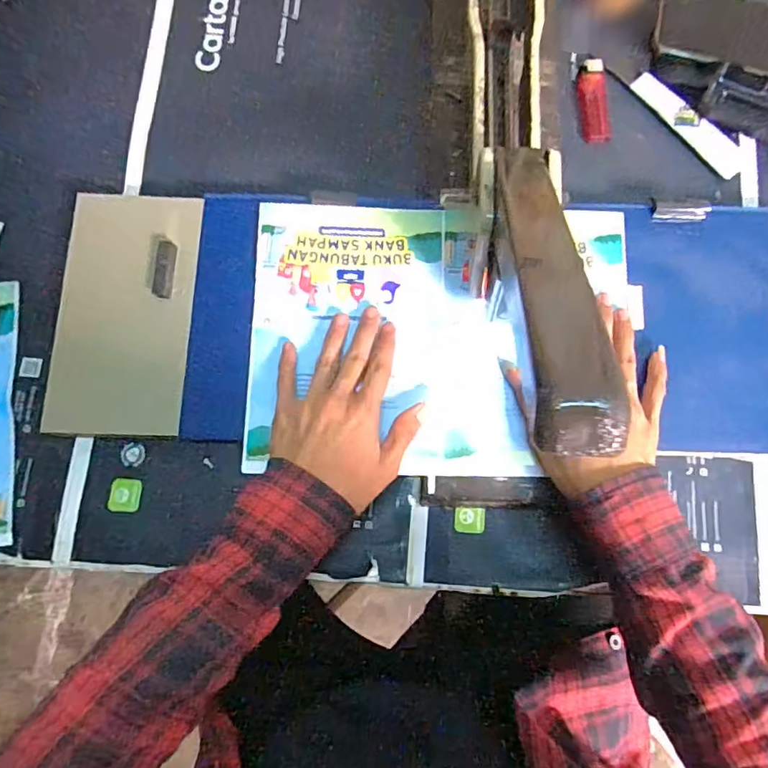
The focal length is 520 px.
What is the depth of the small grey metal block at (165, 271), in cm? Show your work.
Opposite edges: (167, 238), (159, 298)
Real size ≈ 4.9 cm
Size in the image = √((167 − 159)² + (298 − 238)²) = 61 px
Depth = focal length × real size / size in the image = 520 × 4.9 / 61 = 41.8 cm
